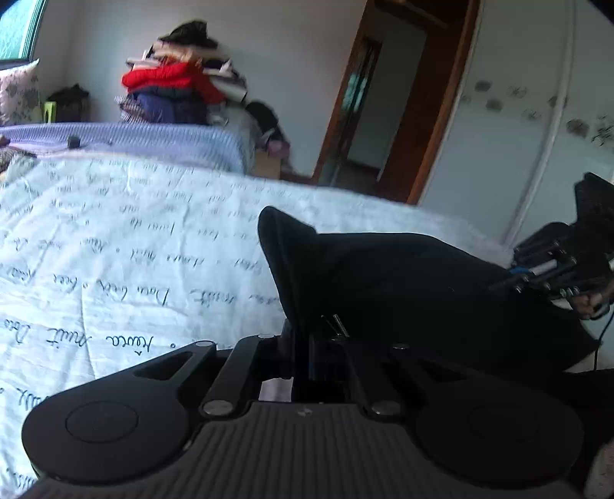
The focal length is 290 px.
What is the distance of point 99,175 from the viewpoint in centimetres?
44.0

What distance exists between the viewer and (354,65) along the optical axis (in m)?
2.12

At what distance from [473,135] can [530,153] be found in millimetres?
413

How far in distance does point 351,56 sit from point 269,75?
2.491 feet

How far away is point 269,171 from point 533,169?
1.80 metres

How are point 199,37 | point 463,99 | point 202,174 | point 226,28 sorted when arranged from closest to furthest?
point 202,174
point 463,99
point 199,37
point 226,28

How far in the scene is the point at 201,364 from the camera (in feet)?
0.26

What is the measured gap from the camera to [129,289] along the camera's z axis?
0.24 meters

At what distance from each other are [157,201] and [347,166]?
156.05 inches

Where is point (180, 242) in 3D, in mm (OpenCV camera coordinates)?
(-153, -17, 335)

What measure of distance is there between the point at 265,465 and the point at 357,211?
23.48 inches

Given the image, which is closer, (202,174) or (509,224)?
(202,174)

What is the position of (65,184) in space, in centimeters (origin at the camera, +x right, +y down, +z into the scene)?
(-43.7, -13.3, 37.7)

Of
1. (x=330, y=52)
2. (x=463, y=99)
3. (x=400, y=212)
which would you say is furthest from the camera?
(x=330, y=52)

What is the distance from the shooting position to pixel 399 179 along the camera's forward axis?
2.21 meters

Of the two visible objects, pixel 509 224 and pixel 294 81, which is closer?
pixel 509 224

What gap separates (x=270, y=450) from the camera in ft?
0.15

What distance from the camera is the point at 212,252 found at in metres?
0.34

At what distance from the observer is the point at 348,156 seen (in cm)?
412.1

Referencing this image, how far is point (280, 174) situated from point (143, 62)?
1.52 metres

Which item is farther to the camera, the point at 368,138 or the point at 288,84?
the point at 368,138

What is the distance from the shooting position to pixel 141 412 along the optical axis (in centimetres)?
5.1

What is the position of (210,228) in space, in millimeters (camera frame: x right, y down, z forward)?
(-129, -39, 386)
